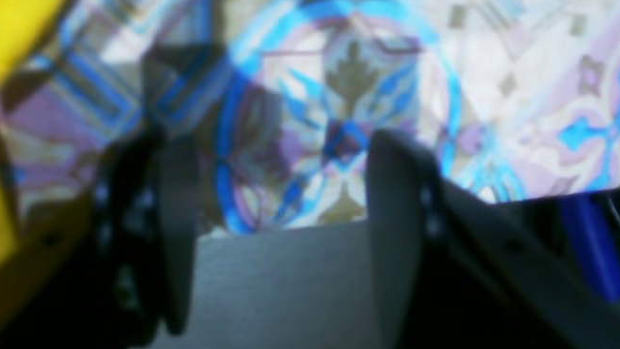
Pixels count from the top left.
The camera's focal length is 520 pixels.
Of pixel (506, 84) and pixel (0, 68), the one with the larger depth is pixel (506, 84).
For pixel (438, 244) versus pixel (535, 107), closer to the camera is pixel (438, 244).
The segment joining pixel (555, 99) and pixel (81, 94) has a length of 16 cm.
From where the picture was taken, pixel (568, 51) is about 19 cm away.
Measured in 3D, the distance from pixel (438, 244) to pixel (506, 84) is 12 cm.
